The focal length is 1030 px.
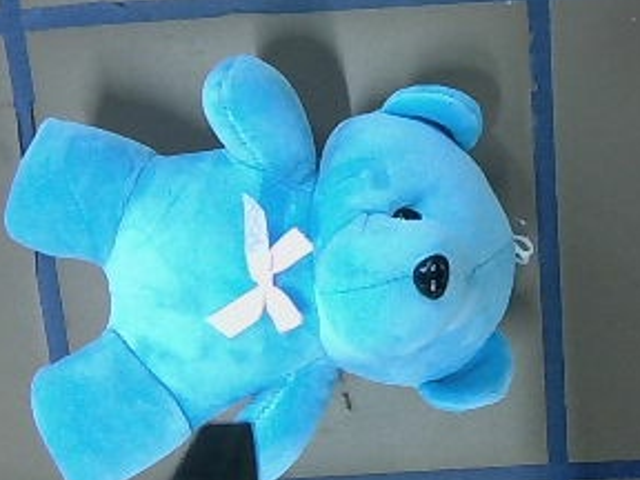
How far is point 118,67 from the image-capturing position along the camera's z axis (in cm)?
48.6

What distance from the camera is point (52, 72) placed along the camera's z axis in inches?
19.34

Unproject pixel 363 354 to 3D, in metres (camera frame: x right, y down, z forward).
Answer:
(0.018, 0.046, 0.416)

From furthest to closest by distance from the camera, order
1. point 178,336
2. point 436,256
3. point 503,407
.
point 503,407, point 178,336, point 436,256

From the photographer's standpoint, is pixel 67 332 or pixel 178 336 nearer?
pixel 178 336

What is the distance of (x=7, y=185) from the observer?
1.658 ft

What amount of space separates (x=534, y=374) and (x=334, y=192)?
0.459 feet

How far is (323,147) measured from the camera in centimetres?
47.5

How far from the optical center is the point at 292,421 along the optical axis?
0.444 m

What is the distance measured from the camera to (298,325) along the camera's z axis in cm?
43.2

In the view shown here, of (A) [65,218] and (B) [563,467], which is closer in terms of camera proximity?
(A) [65,218]

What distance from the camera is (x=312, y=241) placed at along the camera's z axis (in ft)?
1.412

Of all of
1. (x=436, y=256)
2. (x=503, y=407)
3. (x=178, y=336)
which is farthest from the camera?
(x=503, y=407)

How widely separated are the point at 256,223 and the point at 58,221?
8.2 cm

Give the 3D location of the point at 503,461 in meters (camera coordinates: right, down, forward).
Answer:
(0.088, 0.107, 0.494)

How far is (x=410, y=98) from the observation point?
1.446ft

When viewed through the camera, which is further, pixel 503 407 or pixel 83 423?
pixel 503 407

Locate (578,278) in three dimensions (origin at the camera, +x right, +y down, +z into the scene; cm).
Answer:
(12.1, 1.9, 47.2)

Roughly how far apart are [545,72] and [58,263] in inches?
9.62

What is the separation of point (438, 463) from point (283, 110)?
19.1cm

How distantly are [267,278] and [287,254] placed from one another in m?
0.013

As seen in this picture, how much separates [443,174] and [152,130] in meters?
0.145

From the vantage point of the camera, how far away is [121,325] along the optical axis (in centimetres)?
44.8
